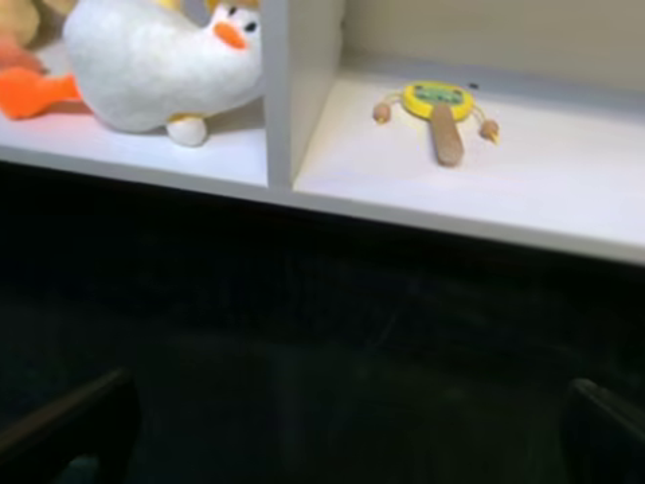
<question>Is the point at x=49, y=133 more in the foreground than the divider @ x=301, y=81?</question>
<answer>Nope</answer>
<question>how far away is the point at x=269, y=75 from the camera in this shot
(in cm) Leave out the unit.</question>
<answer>20.5</answer>
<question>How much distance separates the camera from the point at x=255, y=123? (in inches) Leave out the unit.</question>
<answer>11.4</answer>
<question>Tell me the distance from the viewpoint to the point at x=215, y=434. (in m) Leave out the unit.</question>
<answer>0.237</answer>
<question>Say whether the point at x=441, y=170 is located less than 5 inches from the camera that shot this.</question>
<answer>Nope</answer>
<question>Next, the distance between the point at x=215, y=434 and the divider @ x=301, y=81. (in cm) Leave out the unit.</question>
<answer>19.2</answer>
